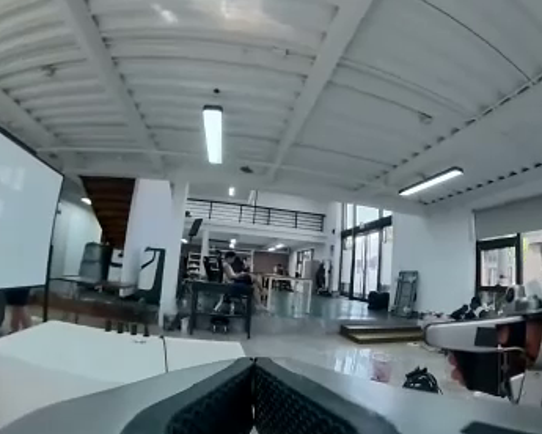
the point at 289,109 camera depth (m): 2.63
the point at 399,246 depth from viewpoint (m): 5.97
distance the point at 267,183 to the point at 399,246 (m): 4.03
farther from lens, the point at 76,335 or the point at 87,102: point at 87,102
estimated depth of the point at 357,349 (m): 3.42
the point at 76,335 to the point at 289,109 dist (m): 2.94
